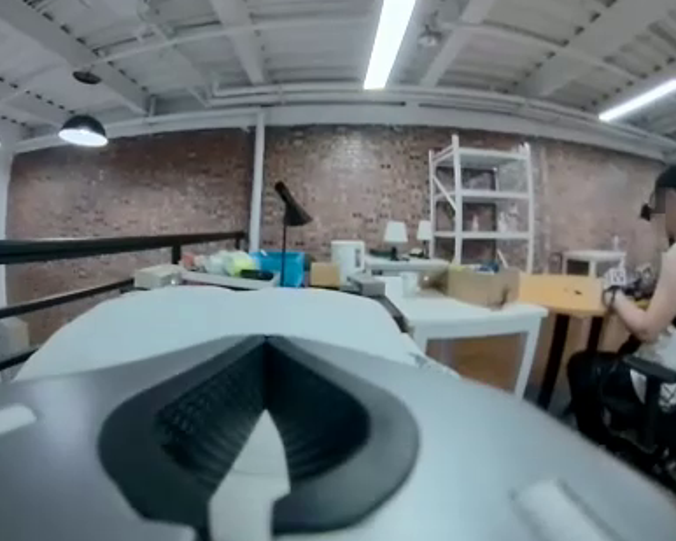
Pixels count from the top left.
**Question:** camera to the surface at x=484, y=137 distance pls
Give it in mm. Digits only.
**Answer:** 3157

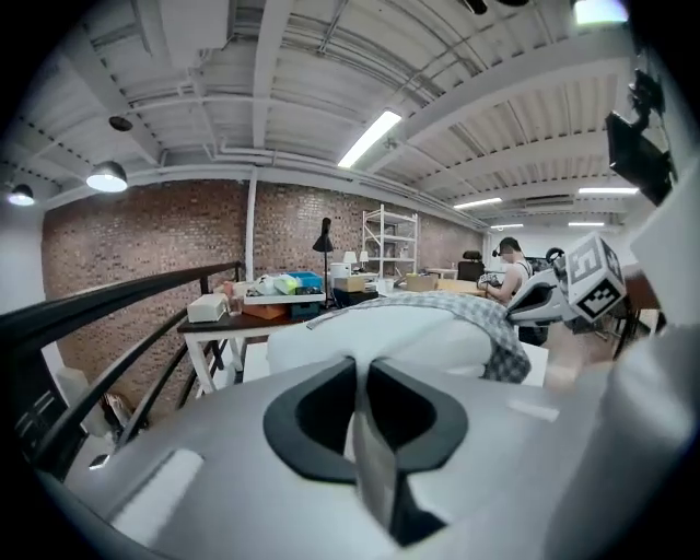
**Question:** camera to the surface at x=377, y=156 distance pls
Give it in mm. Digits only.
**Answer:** 2398

